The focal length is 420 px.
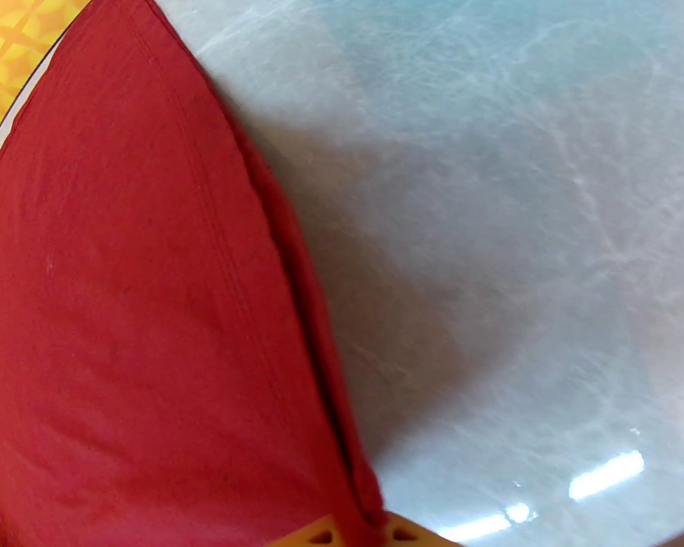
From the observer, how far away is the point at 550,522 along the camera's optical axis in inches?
4.99

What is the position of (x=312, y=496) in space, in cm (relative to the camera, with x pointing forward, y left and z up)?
(15.1, 1.2, -8.8)

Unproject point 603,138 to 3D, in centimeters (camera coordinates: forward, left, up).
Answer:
(13.4, -10.1, 5.5)

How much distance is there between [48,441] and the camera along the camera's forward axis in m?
0.226

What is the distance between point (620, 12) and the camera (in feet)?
0.424

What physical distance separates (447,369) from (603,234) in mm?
79

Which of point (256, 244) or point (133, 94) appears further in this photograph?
point (133, 94)

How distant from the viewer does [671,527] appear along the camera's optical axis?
10.4 cm

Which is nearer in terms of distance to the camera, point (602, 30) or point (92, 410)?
point (602, 30)

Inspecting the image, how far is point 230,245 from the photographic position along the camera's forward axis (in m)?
0.181

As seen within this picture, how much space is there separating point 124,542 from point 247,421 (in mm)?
138

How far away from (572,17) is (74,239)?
30.3 cm

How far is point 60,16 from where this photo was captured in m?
0.319

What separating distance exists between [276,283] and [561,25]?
17.1cm

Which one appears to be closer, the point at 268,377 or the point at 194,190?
the point at 268,377

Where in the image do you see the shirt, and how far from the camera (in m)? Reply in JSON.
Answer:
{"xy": [134, 308], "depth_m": 0.198}

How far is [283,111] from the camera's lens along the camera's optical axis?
0.613 feet

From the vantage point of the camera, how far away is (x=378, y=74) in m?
0.171
